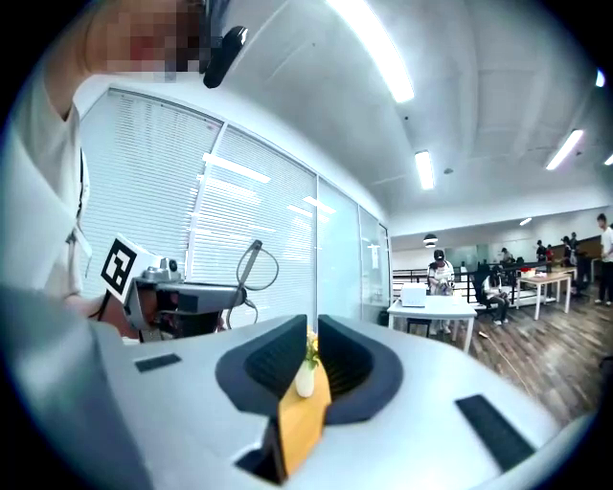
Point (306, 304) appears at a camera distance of 1.30 m.
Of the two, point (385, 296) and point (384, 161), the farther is point (385, 296).
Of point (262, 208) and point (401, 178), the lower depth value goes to point (262, 208).
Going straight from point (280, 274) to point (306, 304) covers 0.42 m.
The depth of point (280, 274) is 1.14 m.
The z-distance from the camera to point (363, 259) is 2.34 m.
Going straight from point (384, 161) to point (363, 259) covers 2.24 m.
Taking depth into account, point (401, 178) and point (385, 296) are 2.99 m apart.
